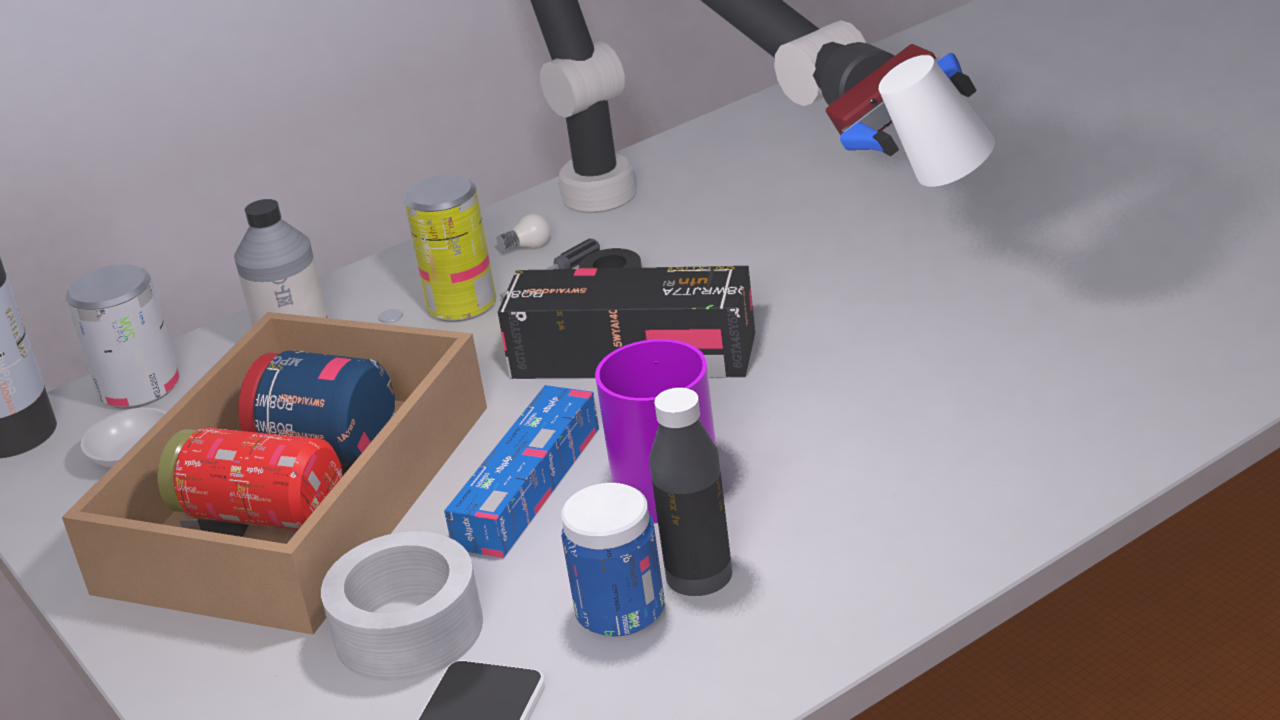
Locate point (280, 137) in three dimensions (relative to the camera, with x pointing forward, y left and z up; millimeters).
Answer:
(2105, 406, 251)

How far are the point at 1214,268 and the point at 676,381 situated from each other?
1.721 ft

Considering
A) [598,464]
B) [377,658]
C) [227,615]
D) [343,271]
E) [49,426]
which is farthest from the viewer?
[343,271]

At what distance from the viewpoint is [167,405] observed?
65.17 inches

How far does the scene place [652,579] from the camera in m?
1.302

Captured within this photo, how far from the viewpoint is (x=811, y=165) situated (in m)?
1.904

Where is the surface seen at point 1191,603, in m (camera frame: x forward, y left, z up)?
(2.227, -0.659, -0.291)

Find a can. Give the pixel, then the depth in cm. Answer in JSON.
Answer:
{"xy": [123, 335], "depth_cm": 161.7}

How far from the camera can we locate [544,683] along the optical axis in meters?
1.280

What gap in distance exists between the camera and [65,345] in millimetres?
2046

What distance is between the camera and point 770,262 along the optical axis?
1.744 metres

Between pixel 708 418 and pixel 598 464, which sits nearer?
pixel 708 418

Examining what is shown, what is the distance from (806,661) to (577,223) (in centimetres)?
69.9

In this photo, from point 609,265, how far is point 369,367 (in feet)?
1.087

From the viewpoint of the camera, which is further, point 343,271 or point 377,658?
point 343,271

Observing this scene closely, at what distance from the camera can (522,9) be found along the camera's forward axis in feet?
7.322

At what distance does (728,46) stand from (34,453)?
115.7cm

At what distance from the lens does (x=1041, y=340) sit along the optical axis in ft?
5.172
